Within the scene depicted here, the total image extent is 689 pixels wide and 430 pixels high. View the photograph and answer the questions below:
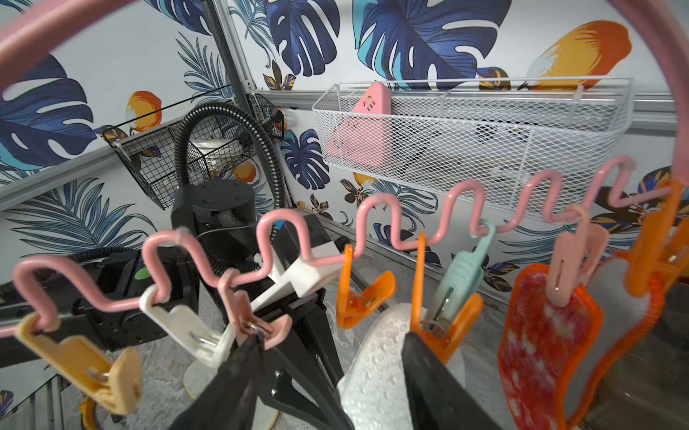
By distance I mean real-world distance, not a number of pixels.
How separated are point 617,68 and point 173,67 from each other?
2.614 feet

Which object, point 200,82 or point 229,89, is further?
point 229,89

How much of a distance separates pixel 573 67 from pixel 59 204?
908mm

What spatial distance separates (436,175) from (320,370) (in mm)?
290

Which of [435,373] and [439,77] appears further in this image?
[439,77]

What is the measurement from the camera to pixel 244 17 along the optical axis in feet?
1.971

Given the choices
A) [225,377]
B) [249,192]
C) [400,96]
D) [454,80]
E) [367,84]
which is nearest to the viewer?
[225,377]

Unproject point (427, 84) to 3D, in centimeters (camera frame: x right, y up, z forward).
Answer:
(16.0, 20.2, 41.1)

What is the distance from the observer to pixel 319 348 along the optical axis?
0.204 m

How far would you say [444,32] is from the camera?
0.358 metres

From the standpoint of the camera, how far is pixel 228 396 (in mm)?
63

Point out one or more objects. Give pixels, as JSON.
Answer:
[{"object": "hanger", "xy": [380, 199]}, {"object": "orange clip", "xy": [439, 345]}]

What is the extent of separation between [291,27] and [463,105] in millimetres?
403

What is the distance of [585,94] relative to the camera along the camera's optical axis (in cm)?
28.5

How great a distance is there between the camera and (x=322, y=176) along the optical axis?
774 millimetres

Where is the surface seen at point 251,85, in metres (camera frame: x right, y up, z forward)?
(-0.242, 0.344, 0.709)

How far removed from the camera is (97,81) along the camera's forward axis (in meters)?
0.495

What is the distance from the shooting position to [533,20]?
0.296 metres
